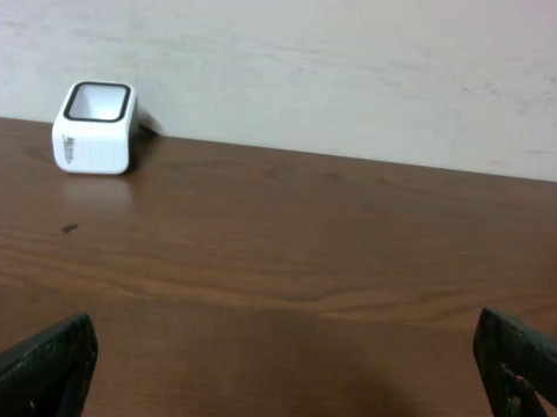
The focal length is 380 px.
* **the point at (338,377) distance from viewpoint:** 27.2 cm
* **camera-to-point at (301,335) distance:** 30.0 cm
* **distance from camera to the point at (310,254):** 38.9 cm
